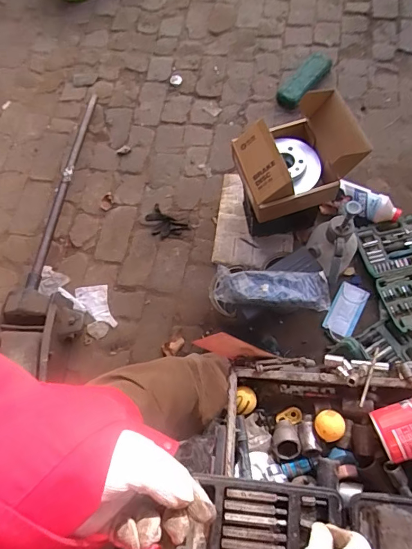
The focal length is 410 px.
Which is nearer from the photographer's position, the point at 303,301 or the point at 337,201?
the point at 303,301

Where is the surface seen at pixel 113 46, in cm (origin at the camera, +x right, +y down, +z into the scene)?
(-42.3, -103.7, 186.3)

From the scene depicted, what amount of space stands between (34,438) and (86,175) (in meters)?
1.428

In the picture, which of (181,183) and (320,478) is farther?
(181,183)

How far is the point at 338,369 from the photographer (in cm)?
55.7

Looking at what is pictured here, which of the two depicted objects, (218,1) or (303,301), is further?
(218,1)

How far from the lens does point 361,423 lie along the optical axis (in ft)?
1.835

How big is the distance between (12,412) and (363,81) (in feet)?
6.052

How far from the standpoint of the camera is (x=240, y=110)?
1688 mm

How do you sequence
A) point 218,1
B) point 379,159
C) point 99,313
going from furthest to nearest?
point 218,1 > point 379,159 > point 99,313

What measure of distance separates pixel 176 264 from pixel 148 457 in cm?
111.8

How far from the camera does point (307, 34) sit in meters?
1.882

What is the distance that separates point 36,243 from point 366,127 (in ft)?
4.414

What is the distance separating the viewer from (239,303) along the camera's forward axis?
45.39 inches

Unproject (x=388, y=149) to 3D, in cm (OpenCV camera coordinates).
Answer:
(68.6, -46.7, 153.5)

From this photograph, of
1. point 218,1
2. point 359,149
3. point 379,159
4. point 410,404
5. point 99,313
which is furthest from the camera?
point 218,1

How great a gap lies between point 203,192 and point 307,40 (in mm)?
937

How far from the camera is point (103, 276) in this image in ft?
4.656

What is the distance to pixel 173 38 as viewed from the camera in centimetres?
192.2

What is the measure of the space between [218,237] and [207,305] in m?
0.259

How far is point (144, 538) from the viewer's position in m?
0.312

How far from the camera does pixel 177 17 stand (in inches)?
78.82

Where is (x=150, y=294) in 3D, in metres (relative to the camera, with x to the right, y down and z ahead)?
(-0.190, 0.067, 1.390)
